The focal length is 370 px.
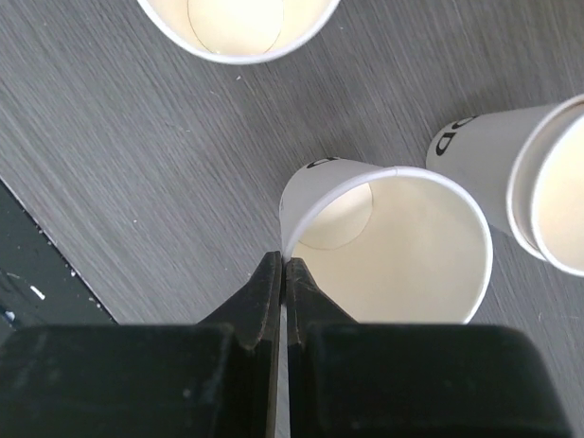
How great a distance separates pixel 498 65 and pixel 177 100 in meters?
0.236

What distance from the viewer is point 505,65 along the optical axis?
10.91 inches

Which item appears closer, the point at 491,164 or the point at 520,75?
the point at 491,164

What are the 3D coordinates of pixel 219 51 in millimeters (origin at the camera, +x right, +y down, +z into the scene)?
(-48, -109, 241)

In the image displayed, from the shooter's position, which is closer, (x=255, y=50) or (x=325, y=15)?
(x=325, y=15)

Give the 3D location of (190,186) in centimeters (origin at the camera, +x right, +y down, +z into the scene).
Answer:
(-7.3, -2.3, 26.6)

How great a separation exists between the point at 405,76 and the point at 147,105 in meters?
0.182

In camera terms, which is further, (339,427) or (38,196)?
(38,196)

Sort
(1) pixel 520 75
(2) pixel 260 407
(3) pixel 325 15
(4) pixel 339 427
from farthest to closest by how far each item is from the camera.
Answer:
(1) pixel 520 75 → (3) pixel 325 15 → (2) pixel 260 407 → (4) pixel 339 427

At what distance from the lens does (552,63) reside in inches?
11.12

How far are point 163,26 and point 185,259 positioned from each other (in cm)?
17.7

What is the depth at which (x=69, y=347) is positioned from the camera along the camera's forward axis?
3.3 centimetres

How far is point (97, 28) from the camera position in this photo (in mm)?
230

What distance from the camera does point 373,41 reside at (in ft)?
0.847

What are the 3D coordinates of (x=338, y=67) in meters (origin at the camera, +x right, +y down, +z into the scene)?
(0.032, -0.106, 0.259)

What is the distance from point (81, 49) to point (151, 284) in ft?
0.546

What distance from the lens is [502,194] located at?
18.8 centimetres

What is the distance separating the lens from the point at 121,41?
0.234 metres

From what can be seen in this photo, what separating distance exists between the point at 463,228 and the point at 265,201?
0.153 m

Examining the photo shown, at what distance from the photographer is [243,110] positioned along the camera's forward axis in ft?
0.843

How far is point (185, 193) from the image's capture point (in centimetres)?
26.6

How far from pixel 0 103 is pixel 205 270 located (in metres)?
0.172

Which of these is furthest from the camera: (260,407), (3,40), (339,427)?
(3,40)
